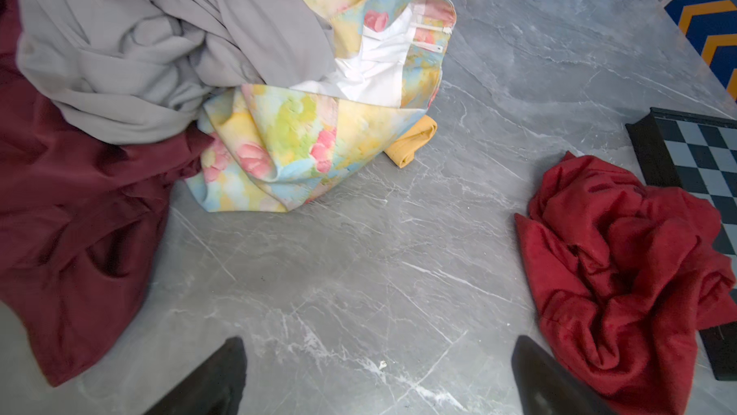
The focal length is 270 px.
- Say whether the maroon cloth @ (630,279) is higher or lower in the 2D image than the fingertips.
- In the 2D image, the maroon cloth @ (630,279) appears higher than the fingertips.
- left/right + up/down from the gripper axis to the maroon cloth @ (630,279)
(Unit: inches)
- Move the gripper 9.7 inches right and 4.0 inches down.
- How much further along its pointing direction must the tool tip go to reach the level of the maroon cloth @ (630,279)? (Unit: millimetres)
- About 141 millimetres.
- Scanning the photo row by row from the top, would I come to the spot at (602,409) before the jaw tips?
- No.
